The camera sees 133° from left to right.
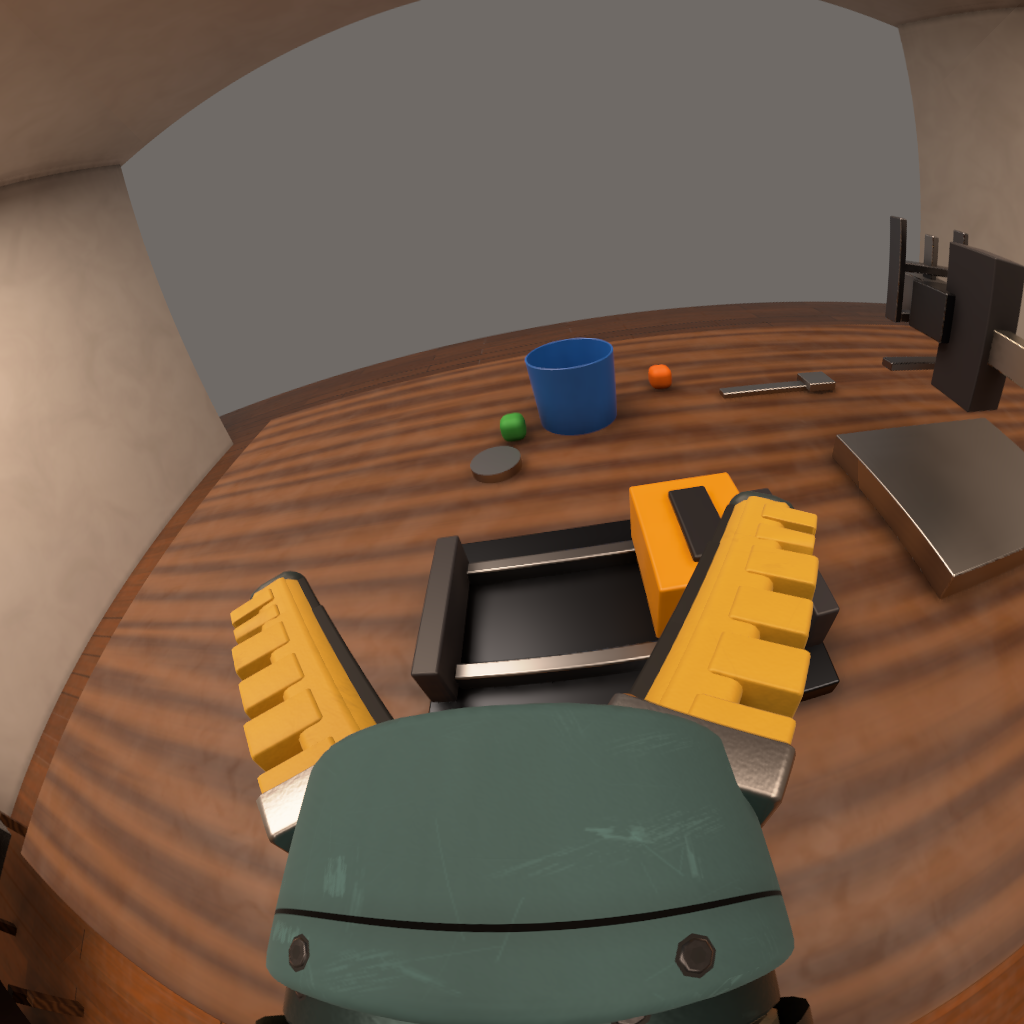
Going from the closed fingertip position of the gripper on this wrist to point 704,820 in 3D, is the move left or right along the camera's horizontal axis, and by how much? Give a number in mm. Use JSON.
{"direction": "right", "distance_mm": 18}

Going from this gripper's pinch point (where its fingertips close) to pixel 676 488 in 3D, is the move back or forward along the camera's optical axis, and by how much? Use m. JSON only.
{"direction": "forward", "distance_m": 0.153}

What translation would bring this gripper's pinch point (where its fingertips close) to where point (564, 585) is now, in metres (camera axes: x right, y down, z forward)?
(0.037, 0.035, 0.201)

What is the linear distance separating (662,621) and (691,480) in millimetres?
98

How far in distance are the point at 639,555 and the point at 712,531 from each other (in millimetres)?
58

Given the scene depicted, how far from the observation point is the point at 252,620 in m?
0.094

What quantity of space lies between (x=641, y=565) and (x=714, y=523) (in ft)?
0.188

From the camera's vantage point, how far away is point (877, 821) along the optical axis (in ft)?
0.460

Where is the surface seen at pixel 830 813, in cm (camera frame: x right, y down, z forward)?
(17.5, 16.5, 15.7)

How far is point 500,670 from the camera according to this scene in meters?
0.257

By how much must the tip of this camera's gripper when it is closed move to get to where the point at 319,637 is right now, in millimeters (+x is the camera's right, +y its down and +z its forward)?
(-43, 8, -30)

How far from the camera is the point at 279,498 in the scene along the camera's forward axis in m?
0.551

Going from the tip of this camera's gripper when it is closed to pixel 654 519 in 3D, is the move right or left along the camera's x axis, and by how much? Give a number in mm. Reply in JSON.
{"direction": "right", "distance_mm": 83}

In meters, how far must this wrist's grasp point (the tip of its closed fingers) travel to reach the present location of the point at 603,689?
0.166

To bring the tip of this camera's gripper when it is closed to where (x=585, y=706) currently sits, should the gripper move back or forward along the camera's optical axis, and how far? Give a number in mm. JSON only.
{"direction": "back", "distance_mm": 73}

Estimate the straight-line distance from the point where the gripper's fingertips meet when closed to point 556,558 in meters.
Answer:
0.207

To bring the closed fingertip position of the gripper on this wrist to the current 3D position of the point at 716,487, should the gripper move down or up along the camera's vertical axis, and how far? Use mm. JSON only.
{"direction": "up", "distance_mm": 34}

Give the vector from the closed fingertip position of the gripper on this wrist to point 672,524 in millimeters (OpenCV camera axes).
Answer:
(92, -11, 129)

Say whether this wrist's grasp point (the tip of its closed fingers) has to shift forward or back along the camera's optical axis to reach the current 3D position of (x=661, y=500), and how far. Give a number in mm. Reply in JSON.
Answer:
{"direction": "forward", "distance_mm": 147}

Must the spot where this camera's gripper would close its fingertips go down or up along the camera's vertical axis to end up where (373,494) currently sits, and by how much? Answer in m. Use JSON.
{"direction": "up", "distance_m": 0.039}
